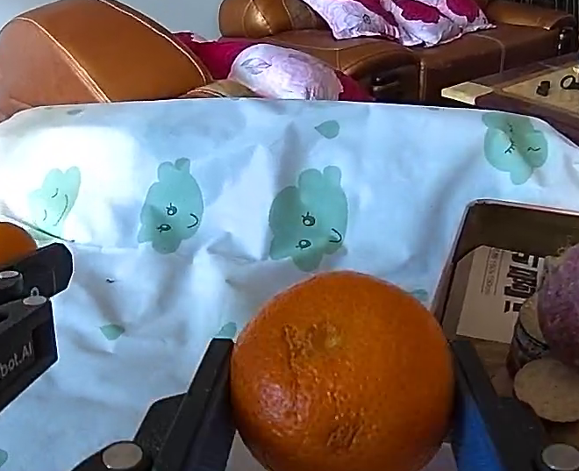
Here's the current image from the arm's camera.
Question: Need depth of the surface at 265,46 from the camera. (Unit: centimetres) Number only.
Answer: 142.0

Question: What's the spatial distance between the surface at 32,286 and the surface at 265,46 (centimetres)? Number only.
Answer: 135.8

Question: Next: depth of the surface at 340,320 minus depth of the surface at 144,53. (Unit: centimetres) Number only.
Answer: -107.7

